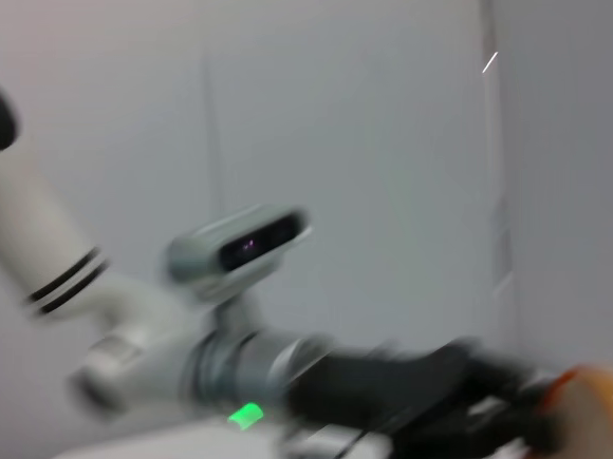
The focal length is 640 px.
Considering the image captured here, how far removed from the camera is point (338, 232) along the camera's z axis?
902 millimetres

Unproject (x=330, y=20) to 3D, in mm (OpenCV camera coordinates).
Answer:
(33, -288, 881)

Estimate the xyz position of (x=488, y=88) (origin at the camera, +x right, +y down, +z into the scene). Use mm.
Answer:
(269, -209, 942)

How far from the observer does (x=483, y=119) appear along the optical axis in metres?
0.95

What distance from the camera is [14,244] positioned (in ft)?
1.58

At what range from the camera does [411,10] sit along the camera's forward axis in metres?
0.91

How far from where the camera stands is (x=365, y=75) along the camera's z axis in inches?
35.35

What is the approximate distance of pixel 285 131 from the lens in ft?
2.87

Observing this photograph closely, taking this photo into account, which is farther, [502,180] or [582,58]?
[502,180]

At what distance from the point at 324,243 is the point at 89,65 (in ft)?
1.25

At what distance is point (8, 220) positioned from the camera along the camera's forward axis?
1.577 ft

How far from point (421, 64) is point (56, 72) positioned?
0.49 metres

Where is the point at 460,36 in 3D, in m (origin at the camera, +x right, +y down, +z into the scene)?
(0.224, -0.281, 0.930)

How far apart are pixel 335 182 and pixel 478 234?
0.23 meters

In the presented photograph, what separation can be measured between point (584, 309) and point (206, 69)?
0.58 meters

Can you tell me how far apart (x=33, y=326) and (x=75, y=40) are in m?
0.36

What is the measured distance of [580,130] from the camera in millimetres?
774

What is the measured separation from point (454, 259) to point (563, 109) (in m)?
0.26

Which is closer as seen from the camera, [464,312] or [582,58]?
[582,58]

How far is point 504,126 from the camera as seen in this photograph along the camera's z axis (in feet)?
3.04
